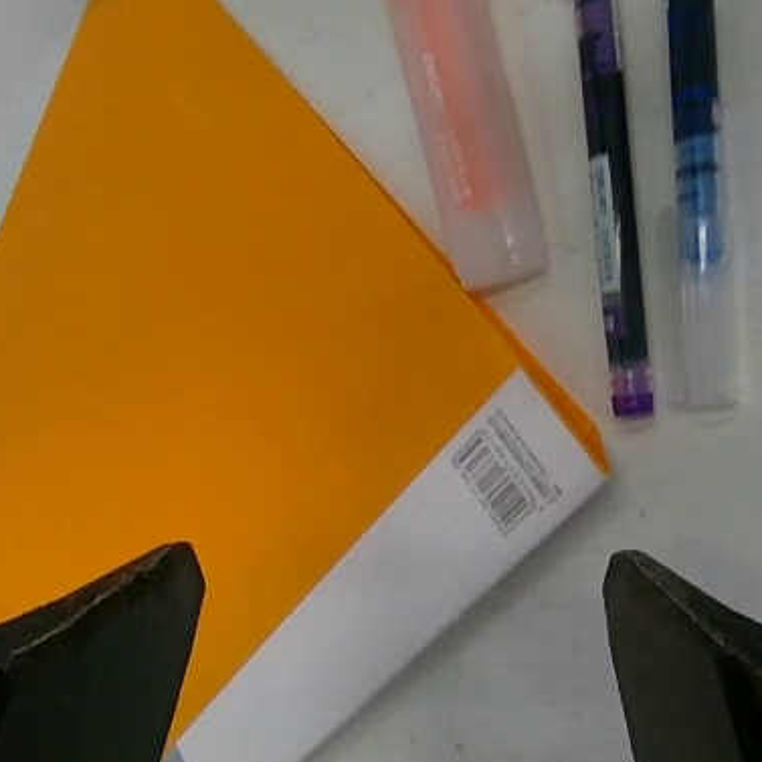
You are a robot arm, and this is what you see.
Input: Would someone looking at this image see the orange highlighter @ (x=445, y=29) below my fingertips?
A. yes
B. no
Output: B
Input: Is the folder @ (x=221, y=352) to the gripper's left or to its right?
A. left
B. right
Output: A
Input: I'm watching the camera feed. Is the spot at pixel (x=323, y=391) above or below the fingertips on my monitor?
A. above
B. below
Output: A
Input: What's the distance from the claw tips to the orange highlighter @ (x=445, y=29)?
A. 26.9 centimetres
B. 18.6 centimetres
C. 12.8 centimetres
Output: C
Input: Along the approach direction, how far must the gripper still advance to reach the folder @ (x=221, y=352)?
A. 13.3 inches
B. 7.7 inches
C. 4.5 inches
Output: C
